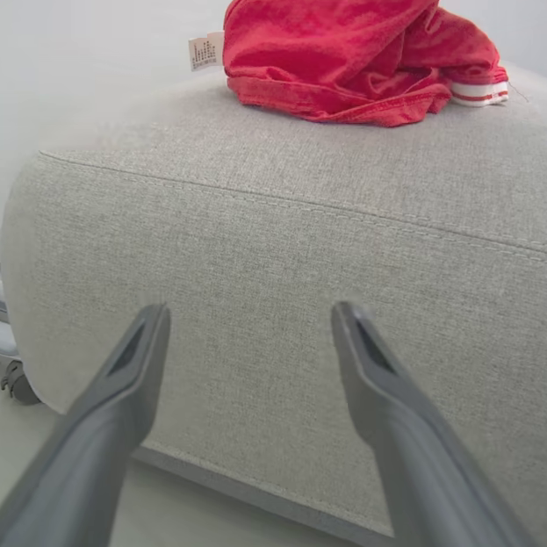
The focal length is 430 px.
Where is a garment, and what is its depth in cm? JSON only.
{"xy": [347, 50], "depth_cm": 27.0}
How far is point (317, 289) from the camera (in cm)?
23.6
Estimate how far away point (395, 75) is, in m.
0.306
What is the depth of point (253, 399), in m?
0.280
